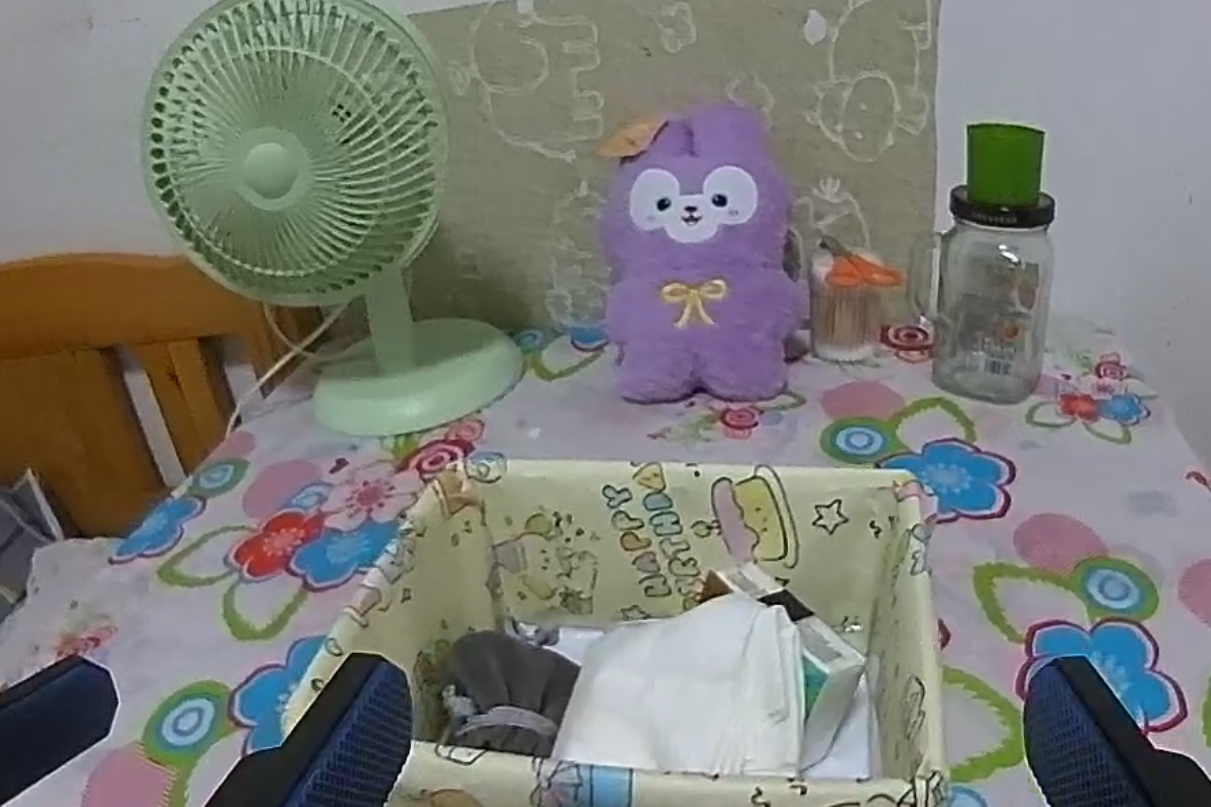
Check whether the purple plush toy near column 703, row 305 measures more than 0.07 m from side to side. Yes.
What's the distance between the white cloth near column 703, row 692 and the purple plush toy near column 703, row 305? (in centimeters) 33.6 cm.
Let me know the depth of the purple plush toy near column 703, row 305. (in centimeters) 55.7 cm.
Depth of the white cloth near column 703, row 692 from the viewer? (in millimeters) 269 mm.
